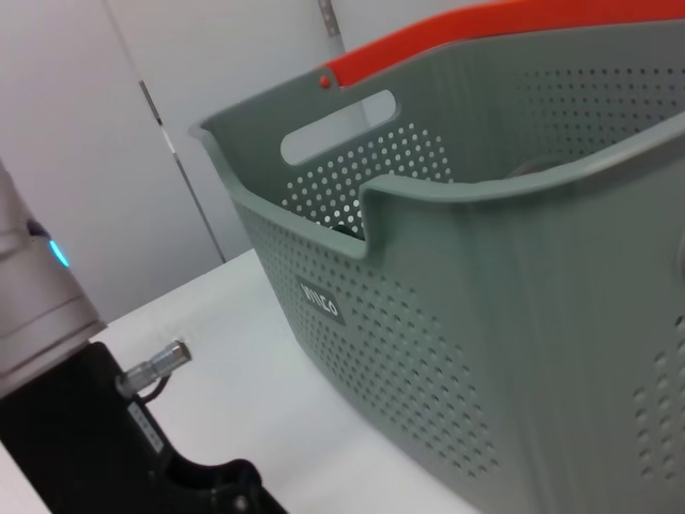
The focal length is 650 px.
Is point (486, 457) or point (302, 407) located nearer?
point (486, 457)

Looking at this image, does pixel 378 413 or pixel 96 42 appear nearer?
pixel 378 413

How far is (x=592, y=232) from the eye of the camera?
7.76 inches

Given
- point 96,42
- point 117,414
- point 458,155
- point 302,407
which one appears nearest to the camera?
point 117,414

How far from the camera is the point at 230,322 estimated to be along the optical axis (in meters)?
0.611

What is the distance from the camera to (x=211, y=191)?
81.1 cm

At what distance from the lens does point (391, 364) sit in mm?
320

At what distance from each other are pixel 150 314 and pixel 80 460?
1.446 feet

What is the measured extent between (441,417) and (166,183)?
0.578 m

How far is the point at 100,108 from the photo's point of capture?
0.730m

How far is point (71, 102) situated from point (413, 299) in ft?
1.946

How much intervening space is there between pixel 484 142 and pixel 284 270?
9.69 inches

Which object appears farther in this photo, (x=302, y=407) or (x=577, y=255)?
(x=302, y=407)

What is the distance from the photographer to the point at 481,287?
21.7 centimetres

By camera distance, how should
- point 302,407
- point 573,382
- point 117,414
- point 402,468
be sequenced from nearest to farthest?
point 573,382
point 117,414
point 402,468
point 302,407

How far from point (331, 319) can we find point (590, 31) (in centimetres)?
26.0

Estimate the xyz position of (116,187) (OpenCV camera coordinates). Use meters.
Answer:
(-0.273, -0.085, 0.766)

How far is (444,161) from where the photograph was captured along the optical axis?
577mm

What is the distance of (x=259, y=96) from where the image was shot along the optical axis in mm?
489

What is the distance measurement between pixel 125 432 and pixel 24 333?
0.056m

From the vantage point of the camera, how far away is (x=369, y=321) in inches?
12.38

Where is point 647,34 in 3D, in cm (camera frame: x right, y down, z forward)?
(18.2, -13.8, 40.0)

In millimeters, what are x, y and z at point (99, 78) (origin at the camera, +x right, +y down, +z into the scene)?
(-274, -200, 719)
